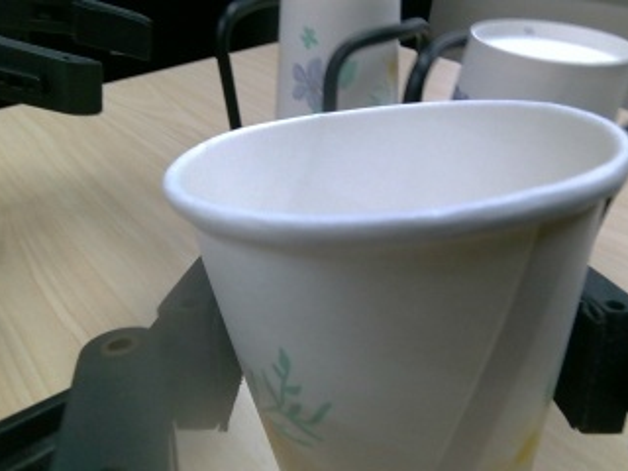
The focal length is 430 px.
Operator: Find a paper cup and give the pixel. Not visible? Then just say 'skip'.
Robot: column 399, row 295
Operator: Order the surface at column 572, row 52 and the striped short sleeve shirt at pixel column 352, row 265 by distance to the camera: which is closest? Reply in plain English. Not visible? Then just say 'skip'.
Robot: skip
